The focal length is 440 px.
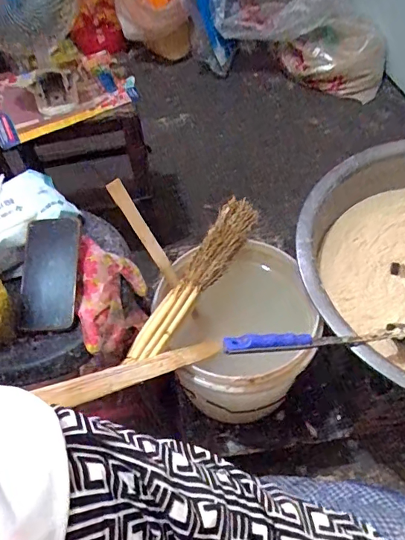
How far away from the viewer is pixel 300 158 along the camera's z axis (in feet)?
5.274

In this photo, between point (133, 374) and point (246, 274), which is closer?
point (133, 374)

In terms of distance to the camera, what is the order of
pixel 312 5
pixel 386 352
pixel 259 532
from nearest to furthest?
pixel 259 532, pixel 386 352, pixel 312 5

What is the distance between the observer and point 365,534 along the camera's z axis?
0.294 m

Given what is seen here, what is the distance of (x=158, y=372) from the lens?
561 mm

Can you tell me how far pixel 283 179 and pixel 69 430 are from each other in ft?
4.949

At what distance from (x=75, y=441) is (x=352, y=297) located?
0.620m

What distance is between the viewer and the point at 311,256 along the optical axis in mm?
701

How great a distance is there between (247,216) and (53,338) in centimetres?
35.9

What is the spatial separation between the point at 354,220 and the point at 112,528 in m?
0.757

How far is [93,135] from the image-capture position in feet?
3.411

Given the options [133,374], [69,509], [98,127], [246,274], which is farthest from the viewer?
[98,127]

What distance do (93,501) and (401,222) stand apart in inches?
31.03

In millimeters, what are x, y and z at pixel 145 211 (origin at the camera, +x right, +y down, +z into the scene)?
(-191, -195, 1488)

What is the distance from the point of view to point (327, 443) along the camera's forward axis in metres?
0.803

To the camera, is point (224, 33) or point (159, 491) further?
point (224, 33)

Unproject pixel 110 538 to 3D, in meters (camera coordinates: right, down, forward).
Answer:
(-0.046, 0.134, 0.217)

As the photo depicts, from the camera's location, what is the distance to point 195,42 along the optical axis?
5.473 feet

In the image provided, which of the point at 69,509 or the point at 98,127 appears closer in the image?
the point at 69,509

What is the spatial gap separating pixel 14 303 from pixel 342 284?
0.529 metres

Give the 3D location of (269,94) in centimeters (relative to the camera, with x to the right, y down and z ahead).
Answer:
(24.4, -64.7, 165.0)

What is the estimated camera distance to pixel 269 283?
2.702 feet

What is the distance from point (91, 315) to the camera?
0.580 metres
